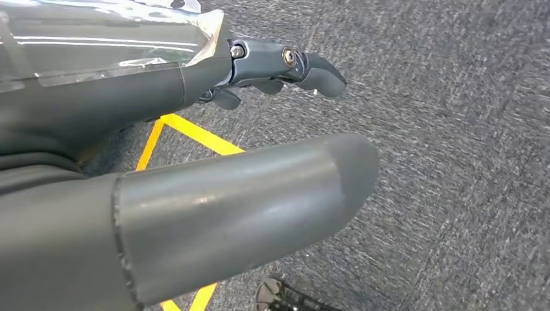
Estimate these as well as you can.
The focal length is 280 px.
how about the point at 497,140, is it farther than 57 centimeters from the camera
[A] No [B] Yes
A
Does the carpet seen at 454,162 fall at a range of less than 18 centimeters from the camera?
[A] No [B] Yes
A
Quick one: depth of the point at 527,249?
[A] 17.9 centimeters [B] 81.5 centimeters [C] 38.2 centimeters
C
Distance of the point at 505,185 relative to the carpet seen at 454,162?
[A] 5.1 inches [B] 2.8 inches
B
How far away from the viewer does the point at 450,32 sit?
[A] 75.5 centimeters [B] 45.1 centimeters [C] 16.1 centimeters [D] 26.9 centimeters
B
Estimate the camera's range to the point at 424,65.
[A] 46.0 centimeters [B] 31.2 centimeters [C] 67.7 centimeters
A
